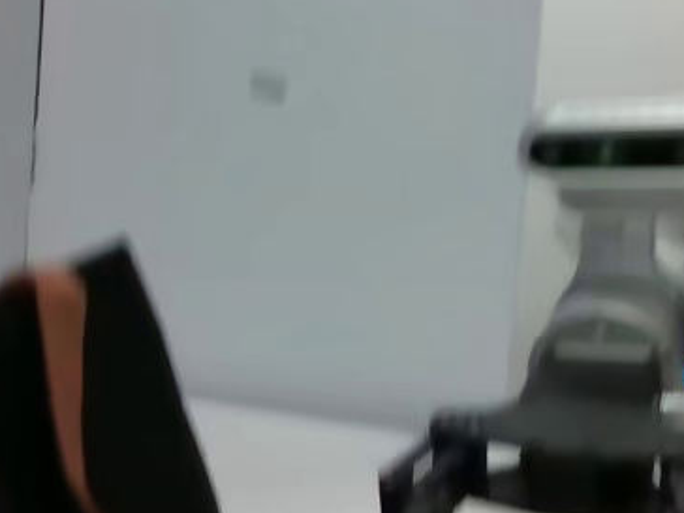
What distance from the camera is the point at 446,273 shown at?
2.897 feet

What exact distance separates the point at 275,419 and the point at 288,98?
0.818 feet

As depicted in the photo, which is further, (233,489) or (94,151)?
(94,151)

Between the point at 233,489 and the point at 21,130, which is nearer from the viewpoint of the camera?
the point at 233,489

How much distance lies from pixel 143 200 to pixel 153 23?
142 mm

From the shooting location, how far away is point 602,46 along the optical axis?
177.9cm

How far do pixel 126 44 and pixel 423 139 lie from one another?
249 millimetres

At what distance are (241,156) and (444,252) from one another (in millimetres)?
174

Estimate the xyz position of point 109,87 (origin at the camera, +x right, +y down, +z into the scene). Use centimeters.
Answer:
(-18.7, -13.6, 90.5)

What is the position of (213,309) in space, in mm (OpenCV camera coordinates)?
(-102, 42, 908)

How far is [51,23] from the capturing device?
35.68 inches

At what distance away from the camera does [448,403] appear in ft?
2.919

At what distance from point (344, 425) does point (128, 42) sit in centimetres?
34.7

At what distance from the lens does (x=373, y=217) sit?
2.913ft

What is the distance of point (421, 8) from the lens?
864 mm

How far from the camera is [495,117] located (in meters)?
0.865

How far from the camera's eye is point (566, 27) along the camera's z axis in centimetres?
178.2

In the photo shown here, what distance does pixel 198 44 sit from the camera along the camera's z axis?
892 millimetres

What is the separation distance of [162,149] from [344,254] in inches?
6.62

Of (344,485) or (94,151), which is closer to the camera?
(344,485)

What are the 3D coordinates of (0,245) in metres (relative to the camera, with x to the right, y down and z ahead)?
(-0.268, -0.008, 0.882)
